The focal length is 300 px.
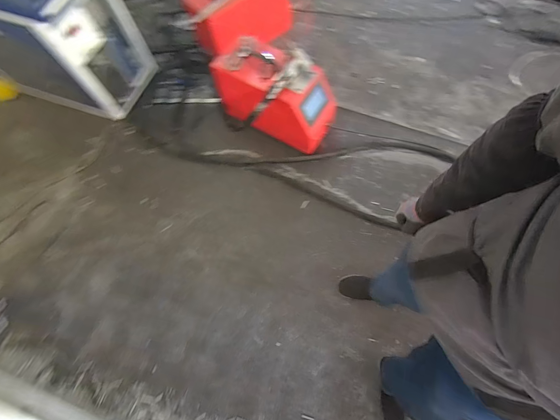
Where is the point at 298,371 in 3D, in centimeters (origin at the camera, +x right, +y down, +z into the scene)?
(8.0, 65.9, 123.5)

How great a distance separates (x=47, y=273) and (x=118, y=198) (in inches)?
17.57

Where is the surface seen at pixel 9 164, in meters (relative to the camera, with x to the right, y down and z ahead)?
(-1.540, -0.263, 1.753)

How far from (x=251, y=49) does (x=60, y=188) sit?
1.244 meters

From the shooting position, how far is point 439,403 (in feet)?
2.131

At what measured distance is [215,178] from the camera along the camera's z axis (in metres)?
1.551

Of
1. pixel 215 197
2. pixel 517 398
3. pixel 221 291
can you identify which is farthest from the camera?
pixel 215 197

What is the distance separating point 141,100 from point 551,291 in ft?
6.317

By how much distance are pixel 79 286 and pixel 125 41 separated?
47.74 inches

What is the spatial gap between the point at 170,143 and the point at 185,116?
24.4 centimetres

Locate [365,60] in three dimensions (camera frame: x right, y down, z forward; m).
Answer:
(0.517, -0.906, 1.748)

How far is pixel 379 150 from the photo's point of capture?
1.559m

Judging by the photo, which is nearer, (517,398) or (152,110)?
(517,398)

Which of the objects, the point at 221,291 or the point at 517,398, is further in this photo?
the point at 221,291

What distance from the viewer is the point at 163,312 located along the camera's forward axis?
135.1 cm

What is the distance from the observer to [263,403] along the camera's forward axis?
1.202 m

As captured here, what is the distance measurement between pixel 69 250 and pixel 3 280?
0.961 ft

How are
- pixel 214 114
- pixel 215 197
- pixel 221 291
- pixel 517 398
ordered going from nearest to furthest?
pixel 517 398 → pixel 221 291 → pixel 215 197 → pixel 214 114

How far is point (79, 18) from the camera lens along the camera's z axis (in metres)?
1.269

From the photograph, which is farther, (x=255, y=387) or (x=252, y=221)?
(x=252, y=221)

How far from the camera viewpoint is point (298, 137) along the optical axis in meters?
1.536

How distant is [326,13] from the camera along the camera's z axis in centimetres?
188.2

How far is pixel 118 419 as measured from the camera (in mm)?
1187
